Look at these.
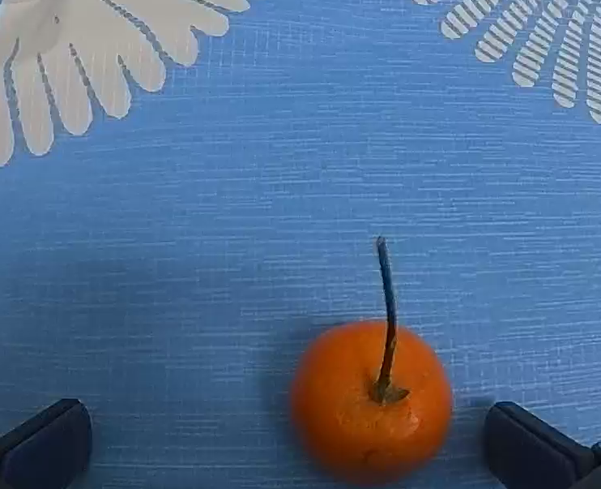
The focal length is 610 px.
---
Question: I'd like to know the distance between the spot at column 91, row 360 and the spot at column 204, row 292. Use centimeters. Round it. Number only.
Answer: 4

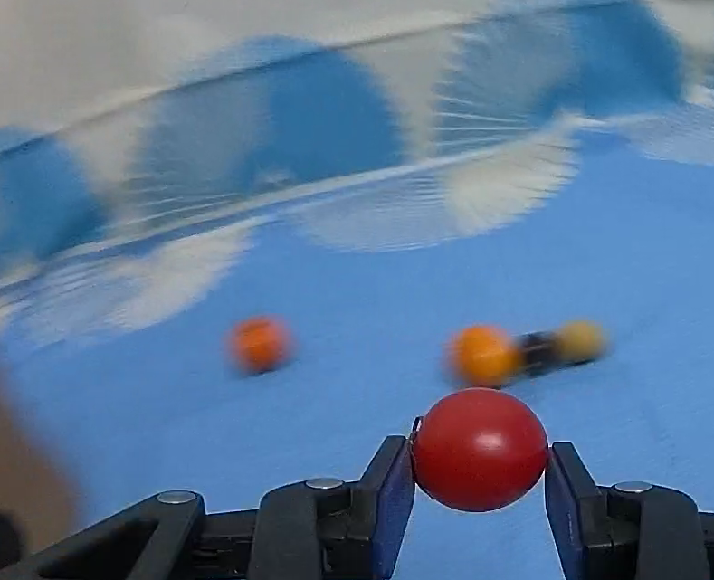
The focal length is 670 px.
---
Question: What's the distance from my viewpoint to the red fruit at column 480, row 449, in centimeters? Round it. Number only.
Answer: 13

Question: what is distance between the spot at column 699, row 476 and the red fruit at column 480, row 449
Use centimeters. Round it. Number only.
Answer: 22

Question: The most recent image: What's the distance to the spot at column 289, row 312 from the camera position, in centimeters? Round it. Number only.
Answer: 51

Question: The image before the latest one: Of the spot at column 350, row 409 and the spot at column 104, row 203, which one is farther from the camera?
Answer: spot at column 104, row 203

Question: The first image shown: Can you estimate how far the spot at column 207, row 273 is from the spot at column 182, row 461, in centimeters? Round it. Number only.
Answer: 5

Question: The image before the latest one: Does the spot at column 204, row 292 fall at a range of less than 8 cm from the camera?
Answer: no

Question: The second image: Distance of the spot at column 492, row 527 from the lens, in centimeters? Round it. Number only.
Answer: 31

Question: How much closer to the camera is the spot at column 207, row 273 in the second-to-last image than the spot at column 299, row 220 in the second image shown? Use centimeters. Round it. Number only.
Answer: 45

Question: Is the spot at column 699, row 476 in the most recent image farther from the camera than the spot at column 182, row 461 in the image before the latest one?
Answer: yes

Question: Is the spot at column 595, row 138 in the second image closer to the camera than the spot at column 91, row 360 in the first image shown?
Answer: no

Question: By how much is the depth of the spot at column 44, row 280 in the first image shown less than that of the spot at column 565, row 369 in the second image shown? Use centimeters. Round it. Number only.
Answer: 21

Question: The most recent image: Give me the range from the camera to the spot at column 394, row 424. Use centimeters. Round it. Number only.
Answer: 39

